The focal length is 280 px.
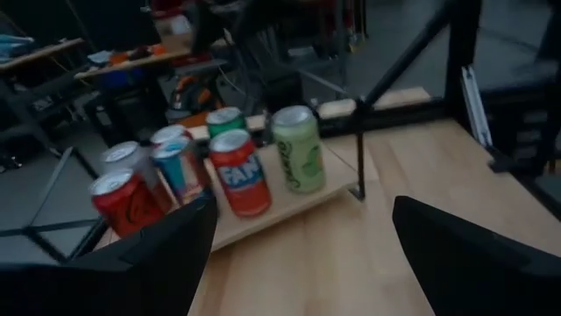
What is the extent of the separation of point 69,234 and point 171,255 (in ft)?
8.21

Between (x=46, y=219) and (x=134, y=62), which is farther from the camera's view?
(x=134, y=62)

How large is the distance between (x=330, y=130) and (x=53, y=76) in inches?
151.98

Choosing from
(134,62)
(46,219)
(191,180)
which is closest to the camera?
(191,180)

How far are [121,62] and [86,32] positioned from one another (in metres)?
1.73

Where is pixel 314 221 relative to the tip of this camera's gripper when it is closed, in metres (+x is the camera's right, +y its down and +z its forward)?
(0.042, 0.080, 0.350)

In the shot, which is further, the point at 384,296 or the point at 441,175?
the point at 441,175

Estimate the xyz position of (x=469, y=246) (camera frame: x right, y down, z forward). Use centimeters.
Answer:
(4.6, 2.1, 7.0)

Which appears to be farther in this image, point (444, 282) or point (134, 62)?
point (134, 62)

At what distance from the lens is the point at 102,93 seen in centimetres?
287.4

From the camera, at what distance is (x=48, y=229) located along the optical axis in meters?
2.09

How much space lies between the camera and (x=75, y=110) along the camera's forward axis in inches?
146.03

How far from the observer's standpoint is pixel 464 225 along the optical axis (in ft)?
0.26

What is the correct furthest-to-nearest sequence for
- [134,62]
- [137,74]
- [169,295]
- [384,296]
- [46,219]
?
[137,74] > [134,62] > [46,219] > [384,296] > [169,295]

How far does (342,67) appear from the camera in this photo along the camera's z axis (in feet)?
10.70

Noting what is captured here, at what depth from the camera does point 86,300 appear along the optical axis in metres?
0.04

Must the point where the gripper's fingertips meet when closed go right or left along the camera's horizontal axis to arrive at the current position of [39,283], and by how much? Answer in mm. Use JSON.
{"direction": "left", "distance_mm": 42}

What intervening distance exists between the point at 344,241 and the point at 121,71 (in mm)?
3083

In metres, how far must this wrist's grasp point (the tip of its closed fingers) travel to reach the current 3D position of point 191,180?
0.31

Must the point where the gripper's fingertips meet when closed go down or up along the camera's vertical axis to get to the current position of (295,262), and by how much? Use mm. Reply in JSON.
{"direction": "down", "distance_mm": 126}

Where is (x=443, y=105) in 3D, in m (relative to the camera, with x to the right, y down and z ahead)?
(0.358, -0.122, 0.628)

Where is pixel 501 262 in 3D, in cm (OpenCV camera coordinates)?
(4.8, 2.2, 6.1)

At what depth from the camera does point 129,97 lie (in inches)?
106.13

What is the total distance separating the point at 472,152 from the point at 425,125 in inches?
4.89

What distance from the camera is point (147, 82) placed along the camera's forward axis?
285.2 centimetres

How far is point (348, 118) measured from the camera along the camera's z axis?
644mm

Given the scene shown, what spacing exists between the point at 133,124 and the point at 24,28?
263.1 centimetres
